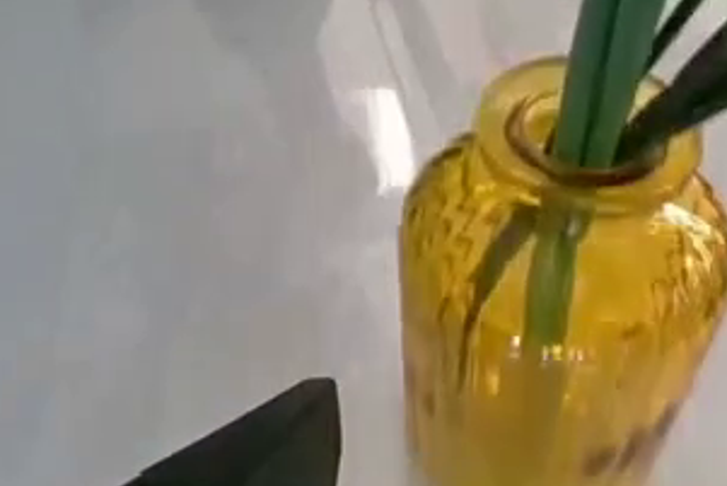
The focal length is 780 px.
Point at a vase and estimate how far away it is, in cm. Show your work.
Position in the image: (537, 417)
Edge pixels: (400, 234), (695, 375)
Span in the image = sqrt((695 - 400)**2 + (375 - 234)**2) = 327 px
Real span ~ 5.7 cm
Depth = focal length * real span / span in the image = 780 * 5.7 / 327 = 13.6 cm
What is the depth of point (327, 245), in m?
0.234
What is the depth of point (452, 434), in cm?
15.8
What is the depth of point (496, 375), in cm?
13.4
